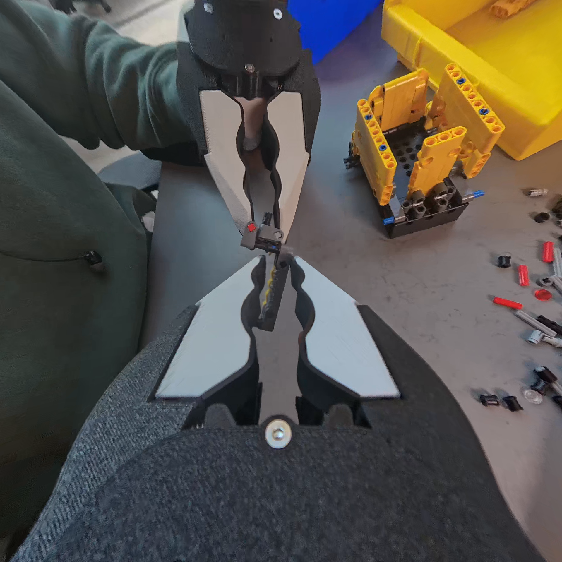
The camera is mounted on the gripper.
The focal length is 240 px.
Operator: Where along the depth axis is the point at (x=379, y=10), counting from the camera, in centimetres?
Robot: 31.1 cm
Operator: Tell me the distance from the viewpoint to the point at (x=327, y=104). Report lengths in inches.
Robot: 11.3 in
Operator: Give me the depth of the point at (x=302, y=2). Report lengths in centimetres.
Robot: 25.0 cm
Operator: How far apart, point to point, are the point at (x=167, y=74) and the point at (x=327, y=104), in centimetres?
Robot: 17.8 cm
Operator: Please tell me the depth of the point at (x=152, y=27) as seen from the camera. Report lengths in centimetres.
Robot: 198.2 cm
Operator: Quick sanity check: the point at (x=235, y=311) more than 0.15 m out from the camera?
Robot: No
